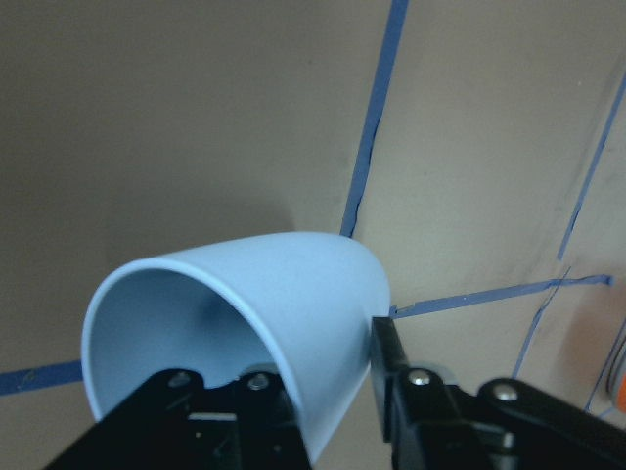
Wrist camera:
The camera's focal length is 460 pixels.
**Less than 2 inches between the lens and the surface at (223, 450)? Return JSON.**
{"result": false}

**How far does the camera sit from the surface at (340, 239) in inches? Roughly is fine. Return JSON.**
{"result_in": 8}

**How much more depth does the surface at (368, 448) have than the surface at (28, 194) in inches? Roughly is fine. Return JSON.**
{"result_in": 7}

